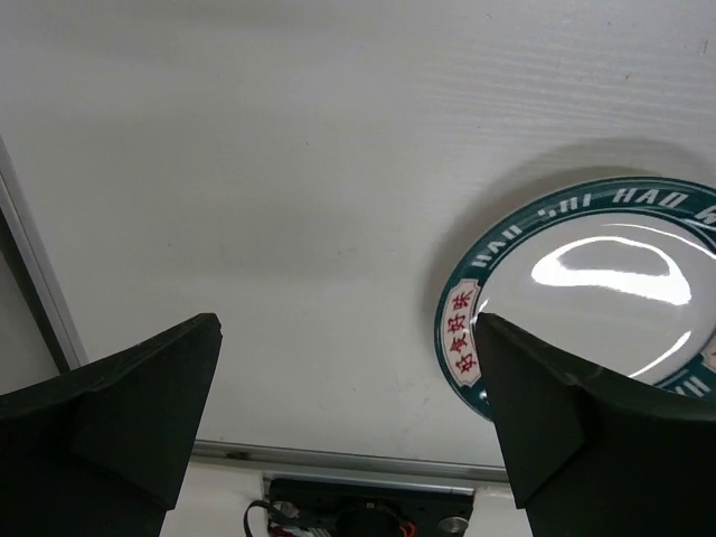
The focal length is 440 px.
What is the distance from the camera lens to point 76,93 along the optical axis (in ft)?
0.766

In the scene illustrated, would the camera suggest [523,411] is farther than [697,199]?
No

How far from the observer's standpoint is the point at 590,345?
0.998 ft

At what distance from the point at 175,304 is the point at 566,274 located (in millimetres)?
265

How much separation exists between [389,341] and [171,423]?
0.700 ft

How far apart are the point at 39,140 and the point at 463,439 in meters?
0.369

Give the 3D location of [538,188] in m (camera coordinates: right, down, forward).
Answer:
(0.100, -0.049, 0.246)

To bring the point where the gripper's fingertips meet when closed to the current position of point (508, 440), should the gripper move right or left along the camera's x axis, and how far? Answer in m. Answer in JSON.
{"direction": "right", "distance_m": 0.046}

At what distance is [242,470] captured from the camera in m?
0.409

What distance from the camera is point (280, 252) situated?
28.0 centimetres

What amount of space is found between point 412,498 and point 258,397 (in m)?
0.191

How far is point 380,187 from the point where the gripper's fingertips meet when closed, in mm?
123

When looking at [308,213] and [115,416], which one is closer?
[115,416]

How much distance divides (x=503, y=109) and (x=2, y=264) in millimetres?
406

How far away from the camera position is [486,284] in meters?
0.278

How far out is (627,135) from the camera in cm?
22.7

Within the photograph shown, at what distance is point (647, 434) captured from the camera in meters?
0.061

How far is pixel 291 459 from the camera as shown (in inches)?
15.87

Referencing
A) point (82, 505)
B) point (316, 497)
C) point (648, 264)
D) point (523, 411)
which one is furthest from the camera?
point (316, 497)

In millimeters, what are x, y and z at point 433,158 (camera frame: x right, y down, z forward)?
(40, -64, 240)

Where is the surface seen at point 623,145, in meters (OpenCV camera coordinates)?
(0.139, -0.068, 0.230)

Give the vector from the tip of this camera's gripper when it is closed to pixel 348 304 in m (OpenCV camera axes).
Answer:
(-0.003, 0.004, 0.150)

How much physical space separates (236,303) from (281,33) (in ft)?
0.571

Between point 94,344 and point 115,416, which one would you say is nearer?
point 115,416

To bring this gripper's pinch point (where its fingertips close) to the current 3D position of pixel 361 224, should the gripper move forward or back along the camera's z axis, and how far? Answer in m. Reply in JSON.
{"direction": "forward", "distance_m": 0.116}

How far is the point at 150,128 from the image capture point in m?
0.241

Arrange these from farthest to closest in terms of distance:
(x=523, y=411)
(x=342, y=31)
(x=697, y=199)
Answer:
(x=697, y=199) → (x=342, y=31) → (x=523, y=411)
